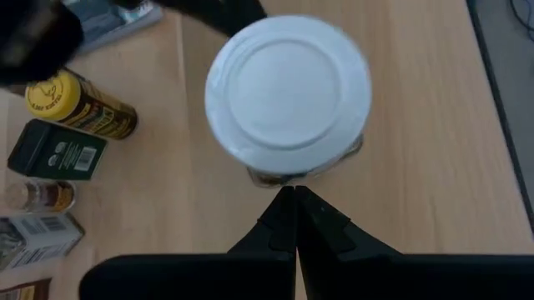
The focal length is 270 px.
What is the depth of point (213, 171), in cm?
33.3
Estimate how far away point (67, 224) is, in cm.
32.5
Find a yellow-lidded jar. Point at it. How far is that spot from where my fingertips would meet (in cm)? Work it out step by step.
Where the fingertips would meet: pixel (296, 197), depth ≈ 10.9 cm
Yellow-lidded jar: pixel (65, 100), depth ≈ 25.2 cm
Ahead = object depth - fingertip depth = 25.2 - 10.9 = 14.3 cm
Right of the fingertips ≈ -20.1 cm
Down from the fingertips ≈ -6.6 cm
Total distance = √(ahead² + right² + down²) = √(14.3² + (-20.1)² + (-6.6)²) = 25.5 cm
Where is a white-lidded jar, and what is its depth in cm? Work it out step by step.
Pixel: (288, 83)
Edges: (217, 138), (360, 54)
Size in the image = √((360 - 217)² + (138 - 54)²) = 166 px
Actual size ≈ 4.7 cm
Depth = focal length × actual size / size in the image = 270 × 4.7 / 166 = 7.6 cm
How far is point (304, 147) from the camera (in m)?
0.075
